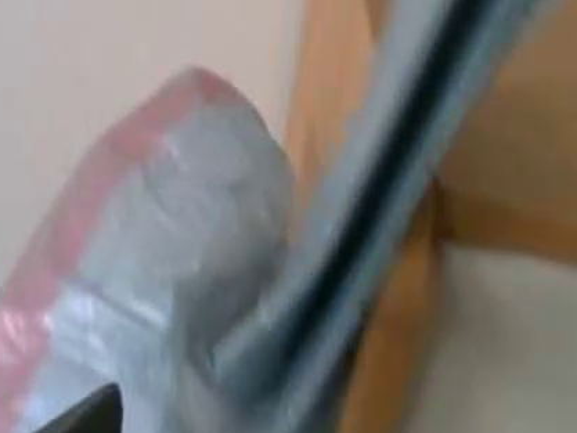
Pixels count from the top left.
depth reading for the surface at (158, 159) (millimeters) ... 285
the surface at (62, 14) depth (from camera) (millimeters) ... 524
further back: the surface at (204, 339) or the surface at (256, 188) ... surface at (256, 188)
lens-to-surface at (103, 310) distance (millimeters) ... 243
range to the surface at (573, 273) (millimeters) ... 223
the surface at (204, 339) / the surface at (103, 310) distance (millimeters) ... 37
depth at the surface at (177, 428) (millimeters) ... 232
